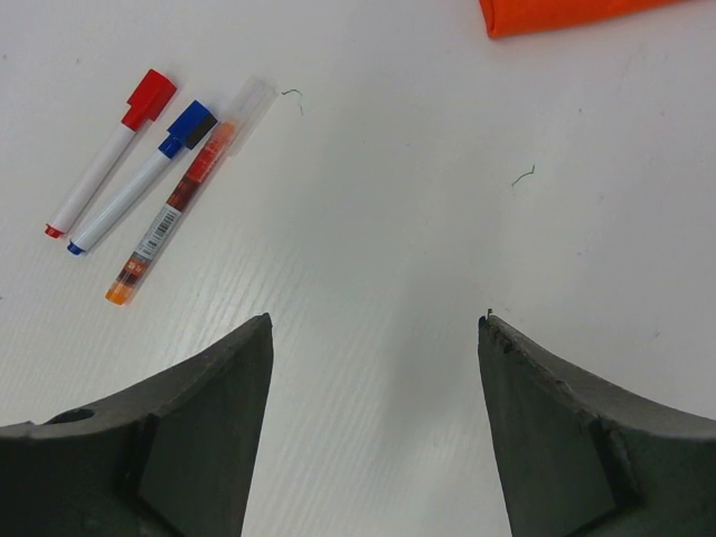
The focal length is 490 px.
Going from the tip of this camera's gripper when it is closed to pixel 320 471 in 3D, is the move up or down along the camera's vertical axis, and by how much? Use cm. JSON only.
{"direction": "down", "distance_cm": 8.4}

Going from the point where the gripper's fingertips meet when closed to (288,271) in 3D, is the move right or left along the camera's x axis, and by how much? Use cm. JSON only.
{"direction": "left", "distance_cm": 4.1}

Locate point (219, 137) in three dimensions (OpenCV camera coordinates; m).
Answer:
(-0.074, -0.070, 0.262)

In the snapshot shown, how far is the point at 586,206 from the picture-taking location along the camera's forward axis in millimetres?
249

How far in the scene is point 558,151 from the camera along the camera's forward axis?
254 millimetres

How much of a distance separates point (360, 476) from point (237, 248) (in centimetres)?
13.2

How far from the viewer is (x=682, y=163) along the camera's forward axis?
0.248 metres

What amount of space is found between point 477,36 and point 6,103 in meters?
0.267

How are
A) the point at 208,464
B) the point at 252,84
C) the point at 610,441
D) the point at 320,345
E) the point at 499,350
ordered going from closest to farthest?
1. the point at 610,441
2. the point at 208,464
3. the point at 499,350
4. the point at 320,345
5. the point at 252,84

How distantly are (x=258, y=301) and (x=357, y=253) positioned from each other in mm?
57

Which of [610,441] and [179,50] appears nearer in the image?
[610,441]

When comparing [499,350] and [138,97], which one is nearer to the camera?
[499,350]

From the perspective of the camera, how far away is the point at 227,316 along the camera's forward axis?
10.02 inches

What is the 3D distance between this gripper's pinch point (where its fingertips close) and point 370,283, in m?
0.103

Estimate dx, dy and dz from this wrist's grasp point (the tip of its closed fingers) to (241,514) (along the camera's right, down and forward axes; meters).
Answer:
(-0.033, 0.041, -0.034)

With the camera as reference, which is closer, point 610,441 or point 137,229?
point 610,441

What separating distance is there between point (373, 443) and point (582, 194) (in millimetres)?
169

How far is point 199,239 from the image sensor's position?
0.261 metres

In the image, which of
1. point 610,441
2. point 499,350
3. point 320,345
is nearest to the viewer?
point 610,441

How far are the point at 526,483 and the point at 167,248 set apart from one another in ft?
0.721

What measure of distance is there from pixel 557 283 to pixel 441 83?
12.5 cm

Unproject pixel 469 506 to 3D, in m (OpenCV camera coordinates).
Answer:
(0.055, 0.117, 0.234)

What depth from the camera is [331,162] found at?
0.262 metres

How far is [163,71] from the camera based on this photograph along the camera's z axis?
0.904ft

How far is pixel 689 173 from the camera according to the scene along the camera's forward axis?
247mm

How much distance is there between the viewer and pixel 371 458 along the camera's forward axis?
240 millimetres

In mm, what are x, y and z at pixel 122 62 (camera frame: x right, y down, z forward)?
(-133, -117, 278)
